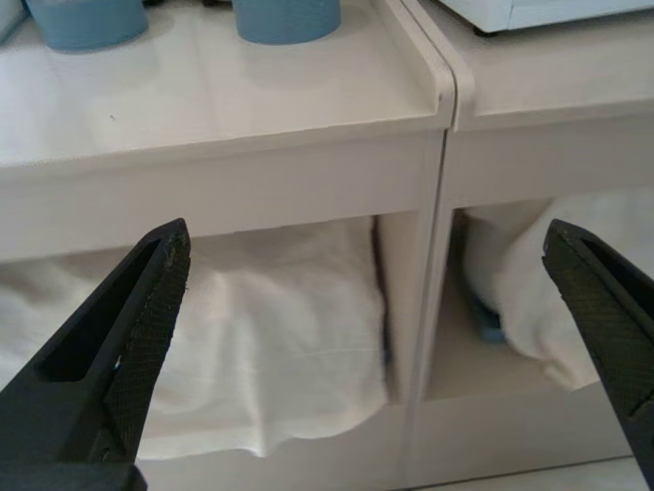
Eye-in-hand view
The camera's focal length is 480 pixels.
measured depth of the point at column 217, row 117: 16.1 inches
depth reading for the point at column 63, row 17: 20.1 inches
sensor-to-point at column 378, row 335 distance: 29.0 inches
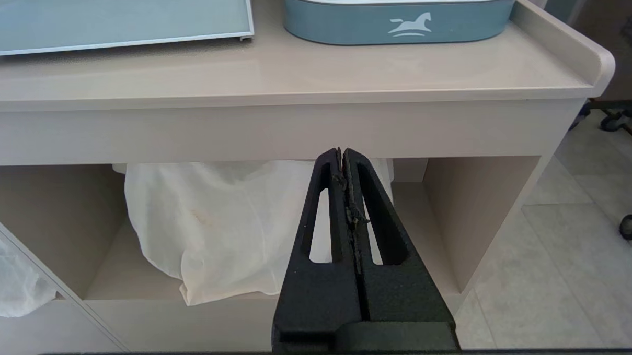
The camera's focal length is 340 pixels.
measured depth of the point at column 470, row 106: 15.2 inches
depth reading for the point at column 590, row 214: 54.6 inches
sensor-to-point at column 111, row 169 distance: 32.5 inches
